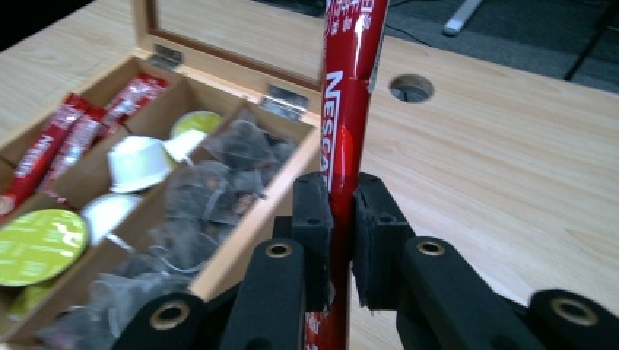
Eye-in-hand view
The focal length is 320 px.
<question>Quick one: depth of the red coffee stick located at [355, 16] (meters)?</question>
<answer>Estimated at 0.079 m.</answer>
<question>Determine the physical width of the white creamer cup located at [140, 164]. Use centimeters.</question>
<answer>About 4.6 cm across.</answer>
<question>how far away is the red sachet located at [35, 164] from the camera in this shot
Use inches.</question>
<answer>Close to 9.9 in.</answer>
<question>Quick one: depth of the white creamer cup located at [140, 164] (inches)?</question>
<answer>9.2 in or so.</answer>
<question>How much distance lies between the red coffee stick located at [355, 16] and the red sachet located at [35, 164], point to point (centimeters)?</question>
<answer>About 28.8 cm.</answer>
